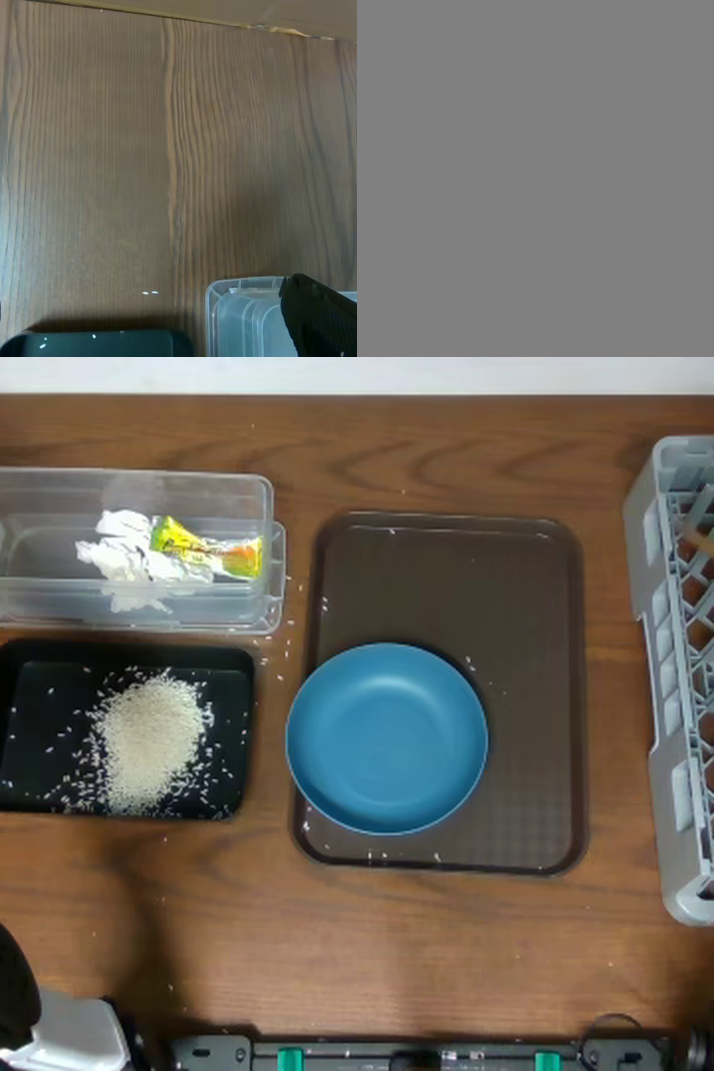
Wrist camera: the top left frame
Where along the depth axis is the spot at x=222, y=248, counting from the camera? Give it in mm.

roughly 398mm

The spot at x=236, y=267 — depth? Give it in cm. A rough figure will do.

roughly 40cm

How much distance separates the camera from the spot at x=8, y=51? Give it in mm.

roughly 354mm

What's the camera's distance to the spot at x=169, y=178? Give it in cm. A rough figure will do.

roughly 39cm

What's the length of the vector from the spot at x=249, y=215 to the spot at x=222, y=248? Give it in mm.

roughly 56mm

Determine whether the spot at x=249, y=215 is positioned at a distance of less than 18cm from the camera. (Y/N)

N

